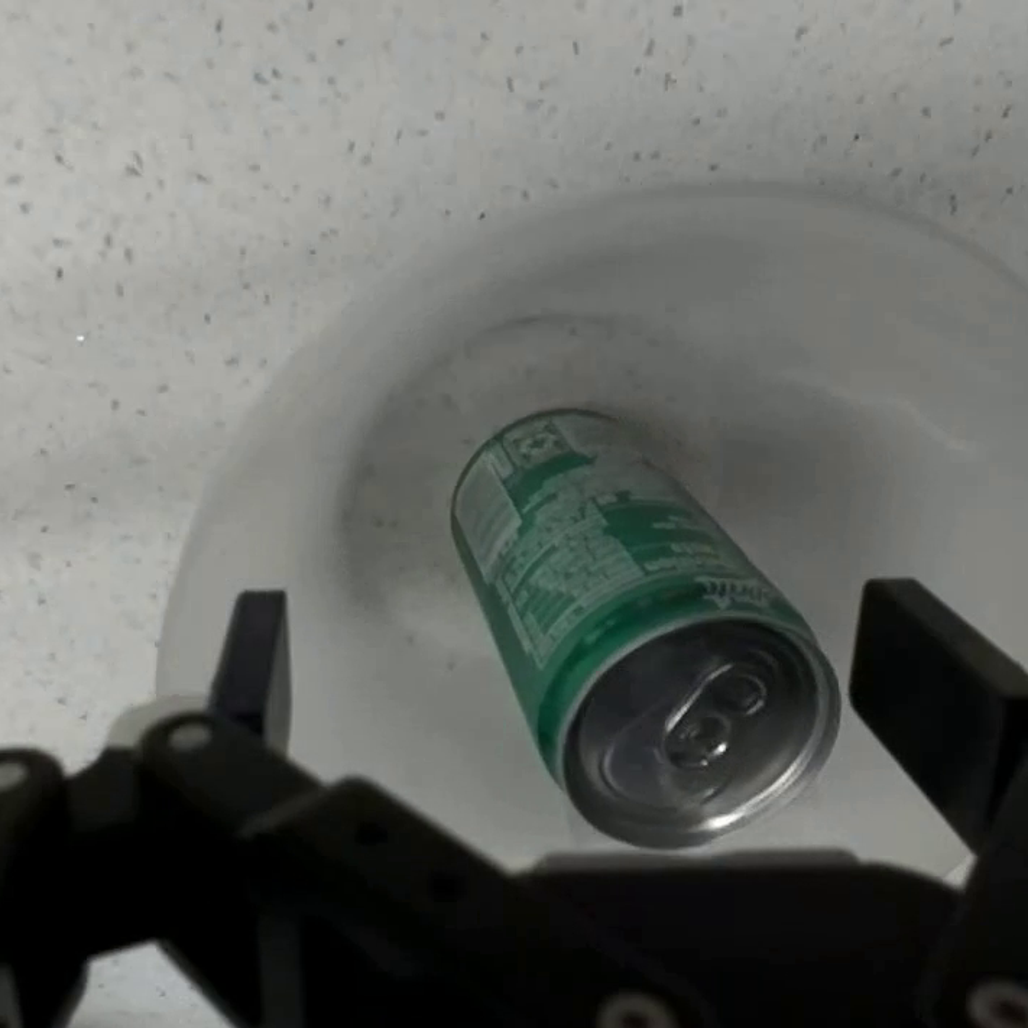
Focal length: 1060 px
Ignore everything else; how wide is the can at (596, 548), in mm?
53

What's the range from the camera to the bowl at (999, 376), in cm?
29.4

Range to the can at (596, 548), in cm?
21.1

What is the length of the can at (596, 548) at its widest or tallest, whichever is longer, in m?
0.107

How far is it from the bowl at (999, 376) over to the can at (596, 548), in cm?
16.0

